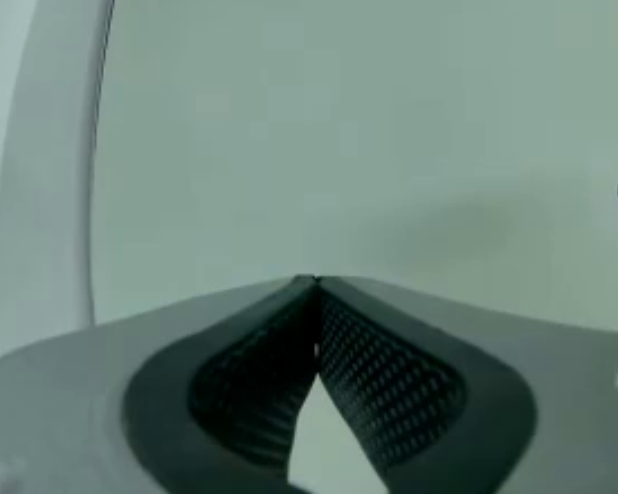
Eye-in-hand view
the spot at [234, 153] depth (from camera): 60.5 cm
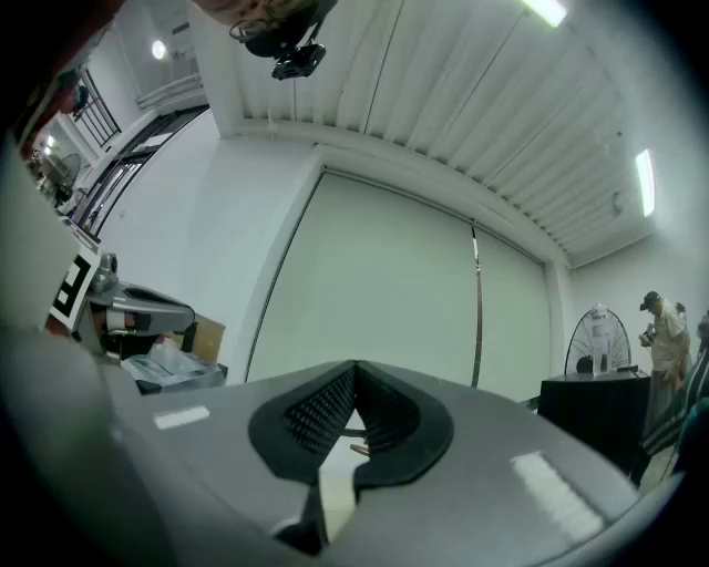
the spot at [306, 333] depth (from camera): 103.0 cm
